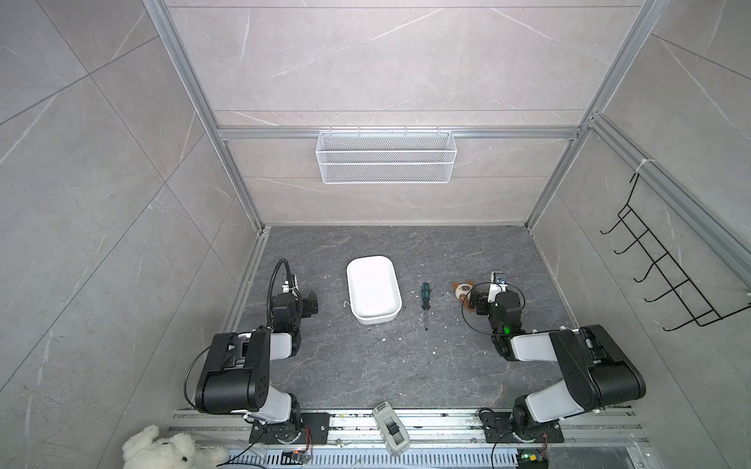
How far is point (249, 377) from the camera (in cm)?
45.2
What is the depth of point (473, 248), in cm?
115.6
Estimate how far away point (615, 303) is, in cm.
83.9
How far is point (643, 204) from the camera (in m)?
0.756
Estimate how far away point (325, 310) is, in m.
0.970
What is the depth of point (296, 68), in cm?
79.6
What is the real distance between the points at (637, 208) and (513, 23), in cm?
58.6
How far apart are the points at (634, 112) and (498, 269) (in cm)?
59.7
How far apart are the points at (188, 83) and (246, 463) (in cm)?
102.3
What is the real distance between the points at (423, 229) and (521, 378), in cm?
64.1
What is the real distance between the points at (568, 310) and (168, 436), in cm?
121.5
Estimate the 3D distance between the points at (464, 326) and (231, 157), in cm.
98.6
